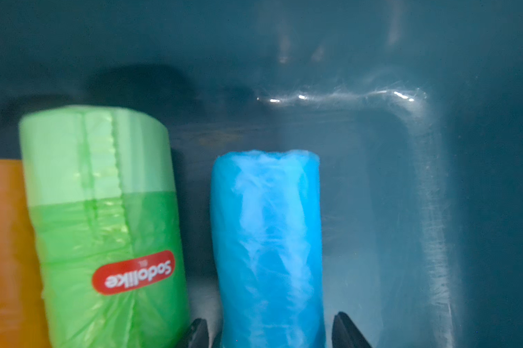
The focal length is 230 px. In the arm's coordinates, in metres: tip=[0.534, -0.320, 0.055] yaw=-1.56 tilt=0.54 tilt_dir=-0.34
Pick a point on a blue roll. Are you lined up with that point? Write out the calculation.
Blue roll: pixel (265, 236)
Where the gripper would land: (266, 319)
Gap right in the image ≈ -0.004 m
Gap up in the image ≈ 0.035 m
Image right, in the arm's axes = (cos(yaw), sin(yaw)) = (cos(-1.56), sin(-1.56)) = (0.011, -1.000)
Image up, in the arm's axes = (-sin(yaw), cos(yaw)) = (1.000, 0.011)
Move = gap right * image right + gap up * image up = -0.004 * (0.011, -1.000) + 0.035 * (1.000, 0.011) = (0.035, 0.004) m
Goal = tip + move = (0.534, -0.320) + (0.035, 0.004) = (0.569, -0.316) m
Distance to move = sqrt(0.035^2 + 0.004^2) = 0.035 m
Lined up (within 0.02 m)? 0.035 >= 0.02, so no
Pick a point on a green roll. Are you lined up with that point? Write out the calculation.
Green roll: pixel (105, 225)
Where the gripper would land: (266, 319)
Gap right in the image ≈ -0.053 m
Gap up in the image ≈ 0.040 m
Image right, in the arm's axes = (cos(yaw), sin(yaw)) = (cos(-1.56), sin(-1.56)) = (0.011, -1.000)
Image up, in the arm's axes = (-sin(yaw), cos(yaw)) = (1.000, 0.011)
Move = gap right * image right + gap up * image up = -0.053 * (0.011, -1.000) + 0.040 * (1.000, 0.011) = (0.039, 0.053) m
Goal = tip + move = (0.534, -0.320) + (0.039, 0.053) = (0.573, -0.267) m
Distance to move = sqrt(0.039^2 + 0.053^2) = 0.066 m
Lined up (within 0.02 m)? 0.066 >= 0.02, so no
